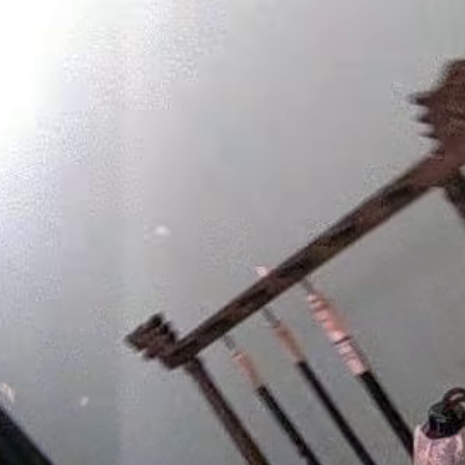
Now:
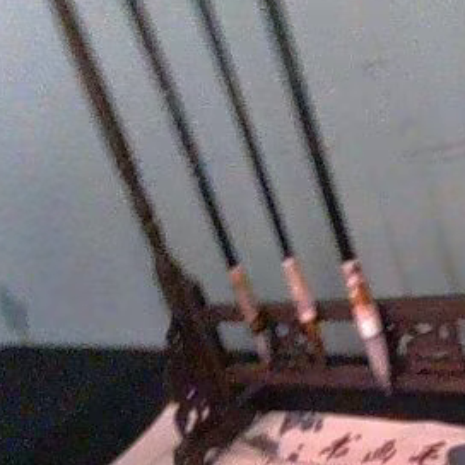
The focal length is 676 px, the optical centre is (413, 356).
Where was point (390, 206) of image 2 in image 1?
out of view
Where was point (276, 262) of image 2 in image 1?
out of view
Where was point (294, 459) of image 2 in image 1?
out of view
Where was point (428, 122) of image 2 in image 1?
out of view
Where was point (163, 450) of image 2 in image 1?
out of view
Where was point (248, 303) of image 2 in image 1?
out of view
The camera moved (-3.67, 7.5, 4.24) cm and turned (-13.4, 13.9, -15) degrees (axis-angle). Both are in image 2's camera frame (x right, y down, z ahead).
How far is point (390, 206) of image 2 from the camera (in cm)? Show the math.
In image 1: out of view, so can't triangulate
Depth ≈ 49.1 cm
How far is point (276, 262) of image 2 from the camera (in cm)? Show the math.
In image 1: out of view, so can't triangulate
Depth ≈ 57.5 cm
